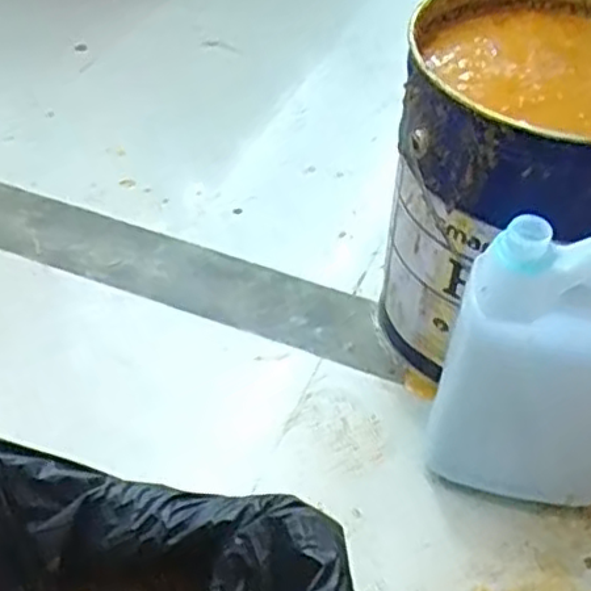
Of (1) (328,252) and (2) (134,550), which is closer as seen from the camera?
(2) (134,550)

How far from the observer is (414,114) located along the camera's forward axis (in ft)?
2.406

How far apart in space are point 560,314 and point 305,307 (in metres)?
0.421

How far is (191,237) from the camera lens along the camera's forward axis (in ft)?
3.848

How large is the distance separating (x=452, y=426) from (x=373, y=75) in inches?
29.59

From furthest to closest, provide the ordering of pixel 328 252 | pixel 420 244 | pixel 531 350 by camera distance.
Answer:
pixel 328 252 → pixel 420 244 → pixel 531 350

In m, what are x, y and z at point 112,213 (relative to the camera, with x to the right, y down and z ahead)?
(-0.267, -0.119, 1.159)

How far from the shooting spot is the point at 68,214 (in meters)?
1.129

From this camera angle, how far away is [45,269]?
3.499 feet

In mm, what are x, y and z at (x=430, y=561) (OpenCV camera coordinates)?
(136, 269, 767)

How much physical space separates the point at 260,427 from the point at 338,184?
48.8 centimetres

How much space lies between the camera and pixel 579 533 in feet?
2.586

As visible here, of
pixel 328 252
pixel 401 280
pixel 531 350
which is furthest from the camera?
pixel 328 252

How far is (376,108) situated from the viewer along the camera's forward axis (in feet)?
4.311

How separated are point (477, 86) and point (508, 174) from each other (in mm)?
107

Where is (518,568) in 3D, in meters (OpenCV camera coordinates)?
(0.224, 0.274, 0.757)

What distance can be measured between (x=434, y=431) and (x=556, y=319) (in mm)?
230

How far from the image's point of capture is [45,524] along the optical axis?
1.933 ft

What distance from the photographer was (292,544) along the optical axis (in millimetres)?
535

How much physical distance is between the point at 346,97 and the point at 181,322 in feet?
1.775

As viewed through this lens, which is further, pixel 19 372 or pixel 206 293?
pixel 206 293

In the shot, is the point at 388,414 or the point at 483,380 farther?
the point at 388,414

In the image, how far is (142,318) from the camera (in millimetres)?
993
